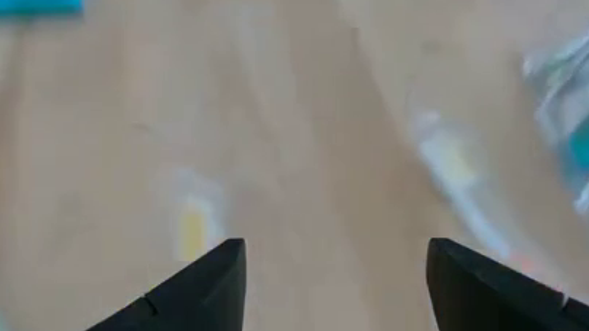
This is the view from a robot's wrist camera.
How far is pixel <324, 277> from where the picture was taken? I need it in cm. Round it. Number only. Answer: 19
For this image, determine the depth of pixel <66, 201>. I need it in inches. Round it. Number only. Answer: 8
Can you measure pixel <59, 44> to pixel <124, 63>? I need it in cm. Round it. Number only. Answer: 4
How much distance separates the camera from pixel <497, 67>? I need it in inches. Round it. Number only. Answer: 12
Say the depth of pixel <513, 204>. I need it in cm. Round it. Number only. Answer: 24
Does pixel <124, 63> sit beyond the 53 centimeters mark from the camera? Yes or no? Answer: no
